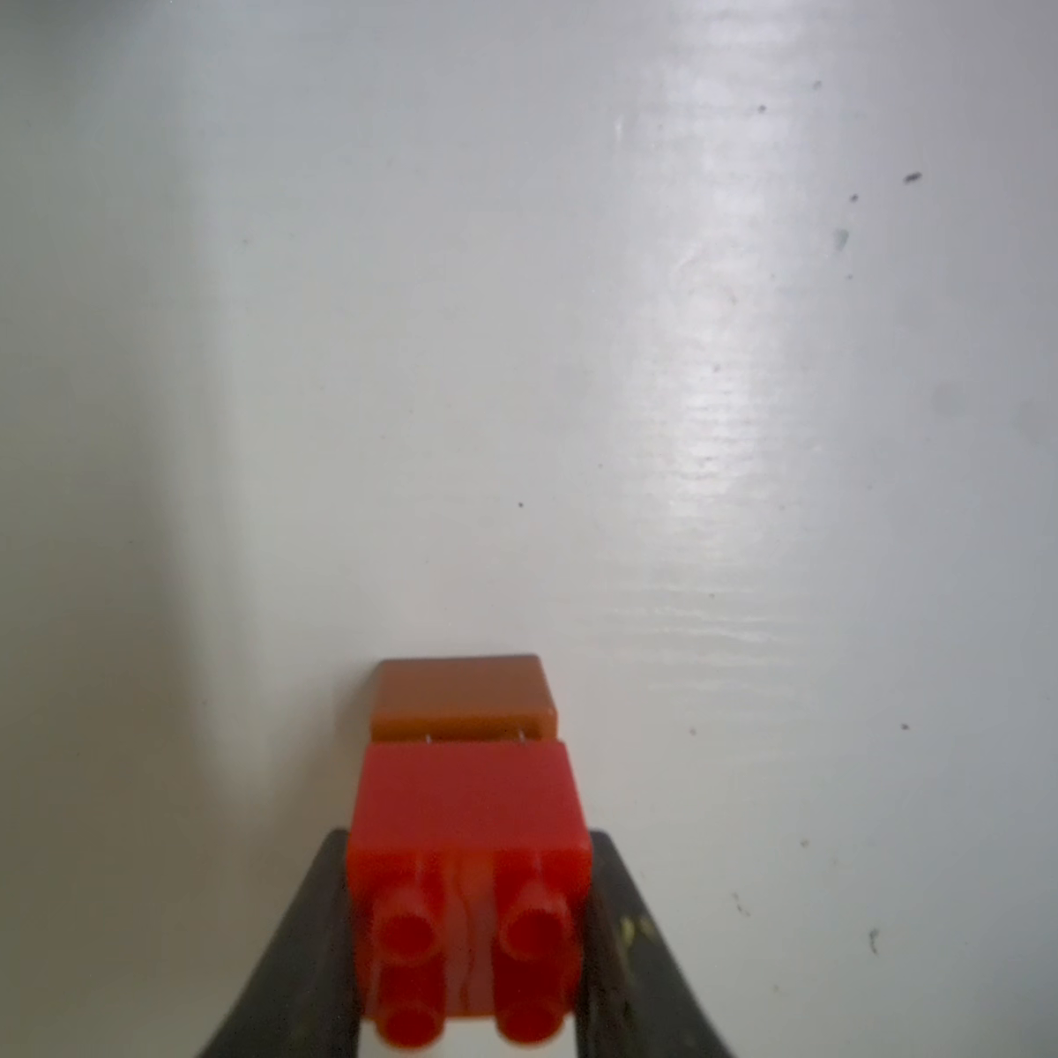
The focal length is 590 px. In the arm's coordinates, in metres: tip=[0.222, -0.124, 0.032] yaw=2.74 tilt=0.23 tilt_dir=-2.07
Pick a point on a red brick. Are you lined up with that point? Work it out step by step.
Red brick: at (466, 805)
Going straight down, the gripper lands at: (468, 860)
Error right in the image ~ -0.001 m
Error up in the image ~ 0.019 m
Image right, in the arm's axes = (cos(yaw), sin(yaw)) = (cos(2.74), sin(2.74)) = (-0.920, 0.391)
Image up, in the arm's axes = (-sin(yaw), cos(yaw)) = (-0.391, -0.920)
Move = error right * image right + error up * image up = -0.001 * (-0.920, 0.391) + 0.019 * (-0.391, -0.920) = (-0.007, -0.018) m
New position = tip + move = (0.222, -0.124) + (-0.007, -0.018) = (0.215, -0.142) m
Distance to move = sqrt((-0.007)**2 + (-0.018)**2) = 0.019 m
Lined up (within 0.02 m)? 0.019 < 0.02, so yes
